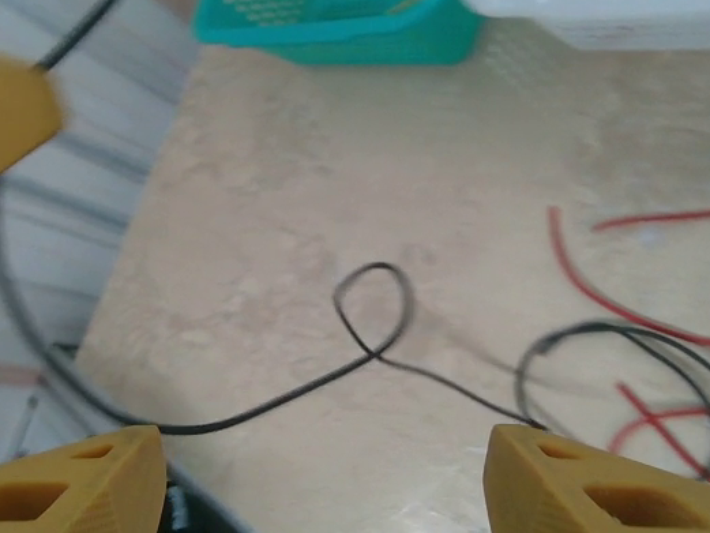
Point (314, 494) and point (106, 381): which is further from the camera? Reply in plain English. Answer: Checking point (314, 494) against point (106, 381), the farther from the camera turns out to be point (106, 381).
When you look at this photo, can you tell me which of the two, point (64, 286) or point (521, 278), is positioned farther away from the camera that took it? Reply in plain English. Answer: Ranking point (64, 286) and point (521, 278) by depth, the farther comes out as point (64, 286).
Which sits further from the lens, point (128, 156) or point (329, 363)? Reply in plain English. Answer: Of point (329, 363) and point (128, 156), the one sitting further away is point (128, 156).
